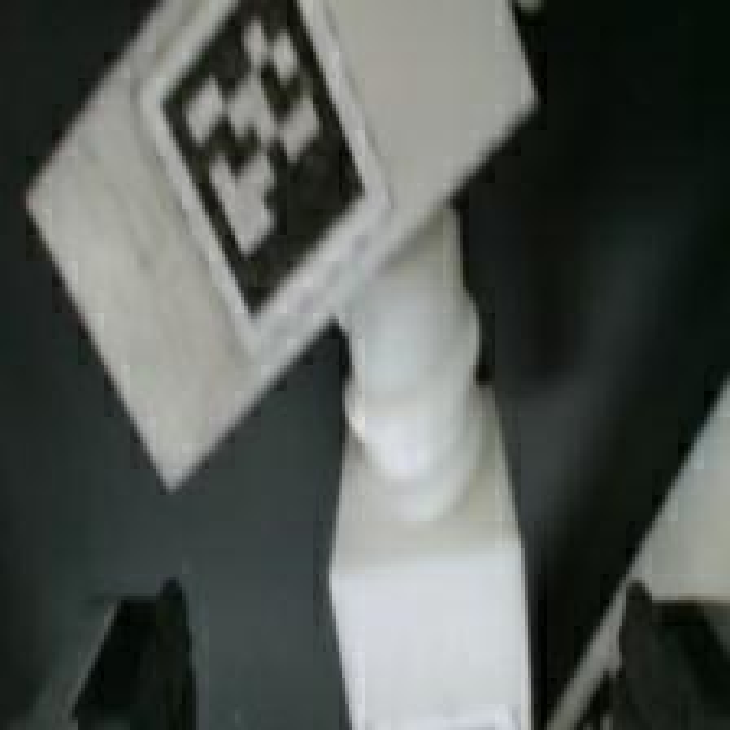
Do you think the spot at [633, 210] or the spot at [174, 311] is closer to the camera? Answer in JSON.

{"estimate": "spot at [174, 311]"}

camera to the spot at [493, 327] distance pls
[millimetres] No need to be exact. Answer in JSON.

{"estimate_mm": 103}

Tell me the distance from the viewpoint to the spot at [272, 294]. [millimetres] No need to be exact. Answer in JSON.

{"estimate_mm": 72}

The spot at [356, 135] — depth (millimetres)? No need to be exact. Answer in JSON.

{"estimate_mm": 66}

checking depth order, the spot at [187, 135] or the spot at [529, 588] nearer the camera? Answer in JSON.

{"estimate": "spot at [187, 135]"}

Kindly provide the distance between the spot at [187, 135] and the spot at [529, 588]. [millimetres] No need to be exact. Answer in JSON.

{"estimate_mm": 89}

